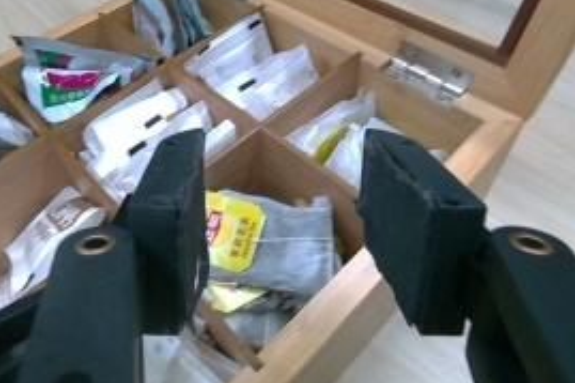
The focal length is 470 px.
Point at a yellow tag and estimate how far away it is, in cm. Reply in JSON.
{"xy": [236, 217], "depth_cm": 18.7}
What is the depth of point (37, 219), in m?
0.222
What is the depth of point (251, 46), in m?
0.265
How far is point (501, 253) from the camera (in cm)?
6.2
